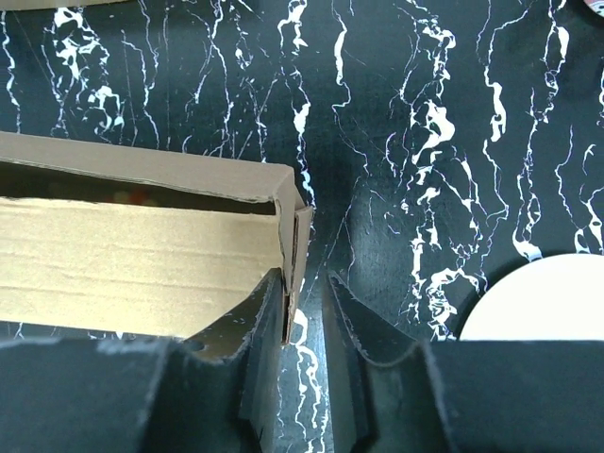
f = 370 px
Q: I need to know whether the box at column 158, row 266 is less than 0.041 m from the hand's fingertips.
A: no
